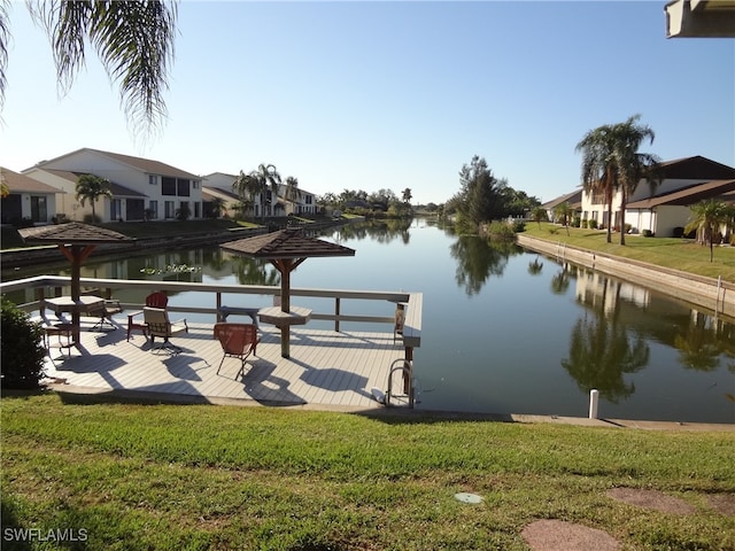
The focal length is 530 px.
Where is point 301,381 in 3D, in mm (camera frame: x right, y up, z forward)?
(-977, -1572, 7852)

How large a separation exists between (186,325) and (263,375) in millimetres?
2996

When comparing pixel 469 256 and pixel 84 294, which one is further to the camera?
pixel 469 256

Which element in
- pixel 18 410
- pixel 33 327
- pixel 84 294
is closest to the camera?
pixel 18 410

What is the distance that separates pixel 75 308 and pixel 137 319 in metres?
3.39

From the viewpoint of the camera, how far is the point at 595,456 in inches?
192

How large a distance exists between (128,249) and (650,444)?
36706 mm

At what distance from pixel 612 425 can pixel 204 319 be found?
11.5 metres

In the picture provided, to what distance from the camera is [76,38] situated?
5.44 metres

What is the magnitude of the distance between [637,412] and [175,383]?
25.5 feet

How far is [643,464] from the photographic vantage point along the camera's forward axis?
4.67 m

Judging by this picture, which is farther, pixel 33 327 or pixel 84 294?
pixel 84 294

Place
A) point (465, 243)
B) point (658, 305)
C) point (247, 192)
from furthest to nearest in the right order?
point (247, 192) > point (465, 243) > point (658, 305)

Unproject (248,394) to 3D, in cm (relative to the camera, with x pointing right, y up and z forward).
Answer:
(-162, -162, 725)

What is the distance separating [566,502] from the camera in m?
3.80

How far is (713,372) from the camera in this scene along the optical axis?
12.3m

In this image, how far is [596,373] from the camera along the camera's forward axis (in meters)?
11.8

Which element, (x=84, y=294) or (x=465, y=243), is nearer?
(x=84, y=294)

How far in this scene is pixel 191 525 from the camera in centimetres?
330

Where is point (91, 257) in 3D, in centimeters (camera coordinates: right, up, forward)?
(-1619, 104, 3111)

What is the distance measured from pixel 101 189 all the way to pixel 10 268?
55.7ft

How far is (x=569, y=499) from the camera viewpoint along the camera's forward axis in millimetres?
3846

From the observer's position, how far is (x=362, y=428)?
5.53 metres
